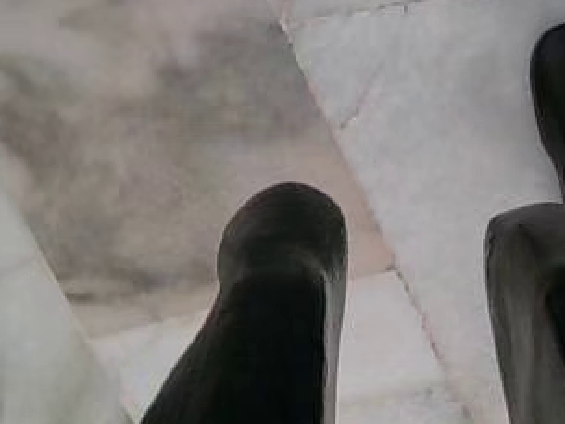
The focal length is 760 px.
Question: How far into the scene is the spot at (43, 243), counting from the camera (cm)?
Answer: ~73.2cm

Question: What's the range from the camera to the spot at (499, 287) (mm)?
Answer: ~94mm

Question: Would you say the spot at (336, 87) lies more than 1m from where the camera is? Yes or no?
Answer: no

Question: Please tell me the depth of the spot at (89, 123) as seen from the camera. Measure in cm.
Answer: ~69.2cm

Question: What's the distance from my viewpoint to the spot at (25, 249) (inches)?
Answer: ~29.1in

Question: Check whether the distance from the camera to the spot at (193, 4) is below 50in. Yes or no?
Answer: yes

